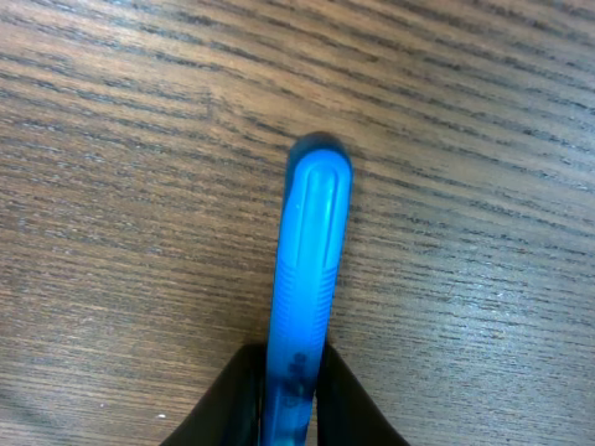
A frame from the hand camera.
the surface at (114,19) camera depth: 6 centimeters.
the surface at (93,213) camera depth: 8 centimeters.
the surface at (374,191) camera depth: 8 centimeters.
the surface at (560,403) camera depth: 11 centimeters.
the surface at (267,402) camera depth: 9 centimeters.
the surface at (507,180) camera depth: 7 centimeters.
